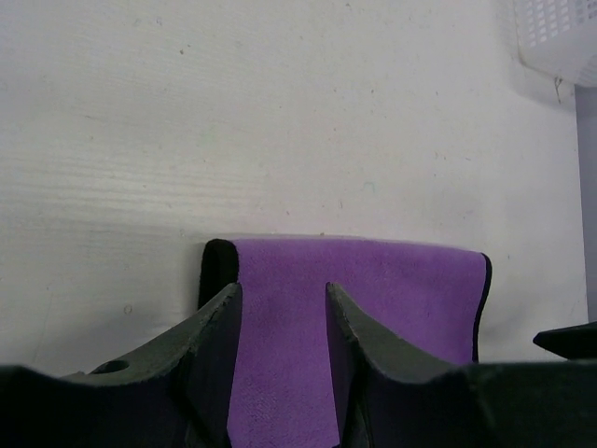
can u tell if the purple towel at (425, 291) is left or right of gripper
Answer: Right.
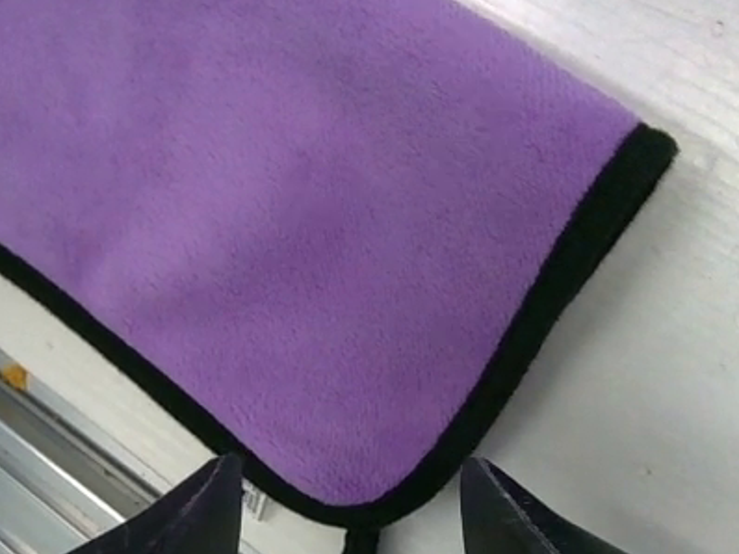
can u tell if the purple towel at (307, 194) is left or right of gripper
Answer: Left.
